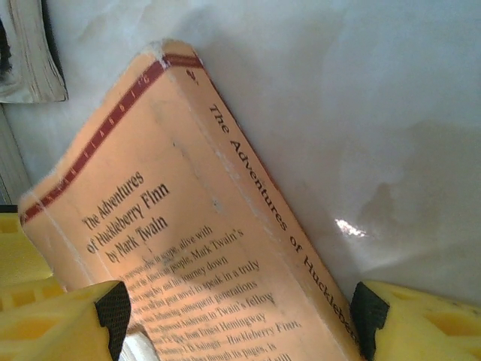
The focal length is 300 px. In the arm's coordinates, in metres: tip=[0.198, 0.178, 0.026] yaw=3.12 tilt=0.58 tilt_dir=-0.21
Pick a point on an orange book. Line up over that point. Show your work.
Orange book: at (188, 226)
Going straight down, the gripper lands at: (242, 295)
Offset right in the picture: about -0.016 m
Offset up in the picture: about 0.022 m
Picture right, in the arm's axes = (cos(yaw), sin(yaw)) = (cos(3.12), sin(3.12)) = (-1.000, 0.022)
Picture up, in the arm's axes = (-sin(yaw), cos(yaw)) = (-0.022, -1.000)
Move = offset right * picture right + offset up * picture up = -0.016 * (-1.000, 0.022) + 0.022 * (-0.022, -1.000) = (0.016, -0.022) m
Target = tip + move = (0.198, 0.178) + (0.016, -0.022) = (0.214, 0.156) m
Length of the move = sqrt(0.016^2 + (-0.022)^2) = 0.027 m
Already lined up (within 0.02 m)? 0.027 >= 0.02, so no
